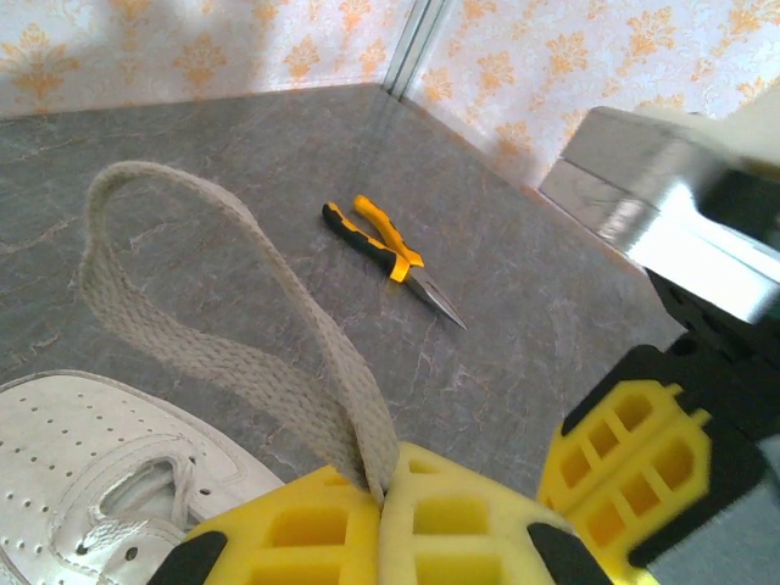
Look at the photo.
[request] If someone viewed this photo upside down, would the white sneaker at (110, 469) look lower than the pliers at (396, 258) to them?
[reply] No.
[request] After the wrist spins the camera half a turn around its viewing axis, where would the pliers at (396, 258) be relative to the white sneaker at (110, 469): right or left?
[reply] Left.
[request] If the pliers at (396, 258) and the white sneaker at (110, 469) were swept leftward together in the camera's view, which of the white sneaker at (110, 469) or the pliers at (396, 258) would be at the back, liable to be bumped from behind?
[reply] The pliers.
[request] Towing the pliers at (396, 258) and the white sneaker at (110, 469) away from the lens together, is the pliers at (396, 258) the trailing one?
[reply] No.
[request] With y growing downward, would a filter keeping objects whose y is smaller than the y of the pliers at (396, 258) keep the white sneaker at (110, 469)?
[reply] No.
